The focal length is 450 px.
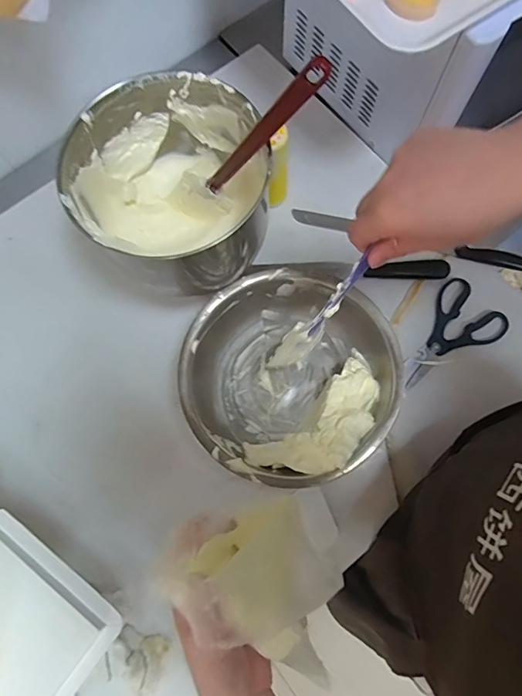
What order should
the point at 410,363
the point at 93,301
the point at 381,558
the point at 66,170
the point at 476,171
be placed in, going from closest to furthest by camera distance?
the point at 476,171 < the point at 66,170 < the point at 381,558 < the point at 410,363 < the point at 93,301

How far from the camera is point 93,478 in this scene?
625 mm

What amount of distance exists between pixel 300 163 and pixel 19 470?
1.935 feet

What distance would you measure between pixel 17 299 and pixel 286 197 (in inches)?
17.14

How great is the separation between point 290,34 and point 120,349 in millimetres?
565

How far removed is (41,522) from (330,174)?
63.7cm

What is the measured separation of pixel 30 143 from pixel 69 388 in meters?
0.400

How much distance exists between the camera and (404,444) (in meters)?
0.597

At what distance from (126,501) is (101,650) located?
176mm

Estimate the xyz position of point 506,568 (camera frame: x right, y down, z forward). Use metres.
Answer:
(0.154, 0.138, 0.281)

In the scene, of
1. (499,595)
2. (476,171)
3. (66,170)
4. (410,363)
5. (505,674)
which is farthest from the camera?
(410,363)

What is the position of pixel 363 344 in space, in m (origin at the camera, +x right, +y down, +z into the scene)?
(0.137, -0.005, 0.602)

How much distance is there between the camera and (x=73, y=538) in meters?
0.576

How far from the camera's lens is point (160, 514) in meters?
0.625

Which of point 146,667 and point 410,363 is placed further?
point 410,363

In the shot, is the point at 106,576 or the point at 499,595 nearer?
the point at 499,595

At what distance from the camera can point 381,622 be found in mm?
512

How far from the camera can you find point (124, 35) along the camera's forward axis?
699 millimetres

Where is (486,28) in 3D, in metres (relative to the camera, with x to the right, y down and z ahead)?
(0.236, -0.334, 0.468)

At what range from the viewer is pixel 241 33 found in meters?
0.936

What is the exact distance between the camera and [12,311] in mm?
671

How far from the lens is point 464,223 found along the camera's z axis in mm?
317

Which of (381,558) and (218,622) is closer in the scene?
(218,622)
